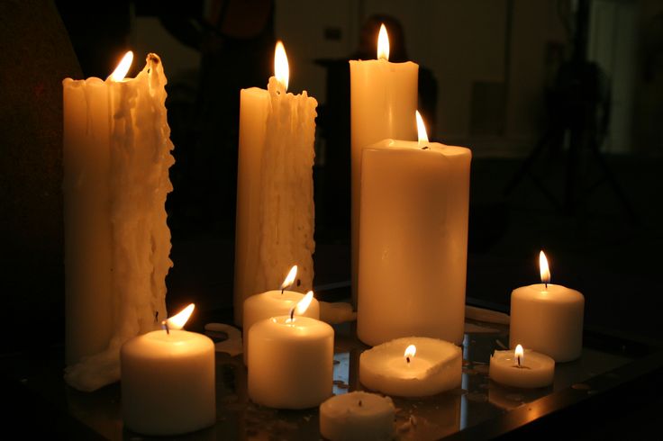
The range from the camera to the spot at (x=127, y=238) is 75.2 cm.
The 3D distance between the thick cylindrical candle at (x=413, y=241) and the lit candle at (x=113, y=217) comes to 20.1 cm.
Seen from the camera, the thick cylindrical candle at (x=413, y=241) lies at a depth of 82.2 cm.
The spot at (x=613, y=341) is at a depth of 86.5 cm.
